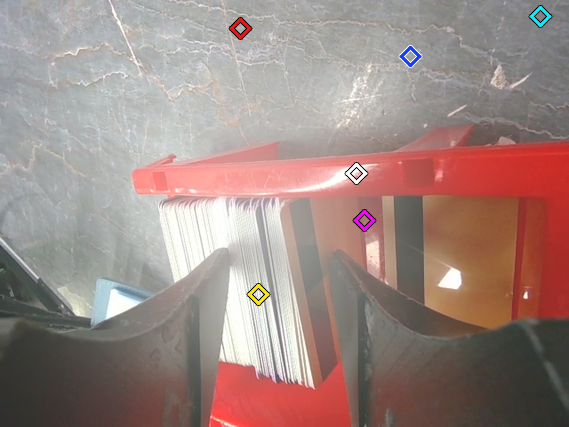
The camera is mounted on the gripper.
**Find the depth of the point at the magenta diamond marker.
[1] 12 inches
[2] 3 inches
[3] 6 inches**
3

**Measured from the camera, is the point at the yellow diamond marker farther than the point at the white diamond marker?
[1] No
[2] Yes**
2

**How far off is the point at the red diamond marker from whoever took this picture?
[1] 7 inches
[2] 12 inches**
1

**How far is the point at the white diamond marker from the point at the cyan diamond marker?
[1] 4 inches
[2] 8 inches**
1

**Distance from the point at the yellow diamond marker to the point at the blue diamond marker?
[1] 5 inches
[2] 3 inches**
1

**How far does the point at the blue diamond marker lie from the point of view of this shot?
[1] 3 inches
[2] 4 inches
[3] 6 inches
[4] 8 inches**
3

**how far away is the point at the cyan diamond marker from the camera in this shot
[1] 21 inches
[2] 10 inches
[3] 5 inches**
3

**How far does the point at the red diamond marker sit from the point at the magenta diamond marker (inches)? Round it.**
5 inches

